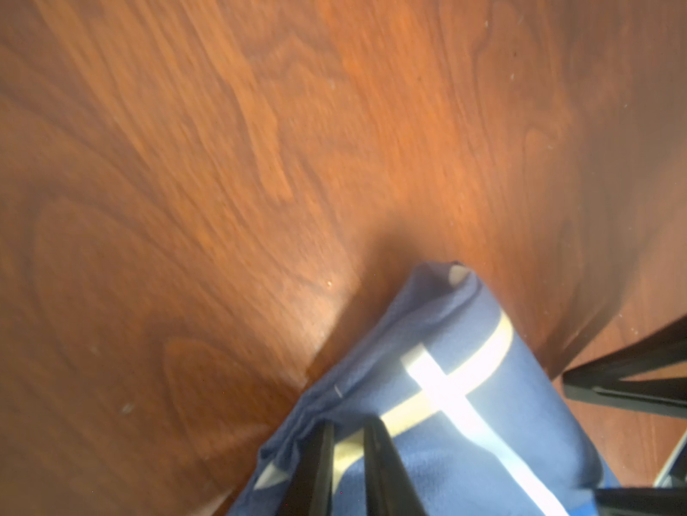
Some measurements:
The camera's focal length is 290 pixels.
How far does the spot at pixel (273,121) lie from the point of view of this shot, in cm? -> 7.9cm
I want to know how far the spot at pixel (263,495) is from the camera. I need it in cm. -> 8.8cm
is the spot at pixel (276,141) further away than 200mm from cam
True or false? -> false
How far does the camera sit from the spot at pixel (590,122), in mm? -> 133mm
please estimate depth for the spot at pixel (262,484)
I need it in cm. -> 8.8cm
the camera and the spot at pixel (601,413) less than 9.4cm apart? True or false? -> false
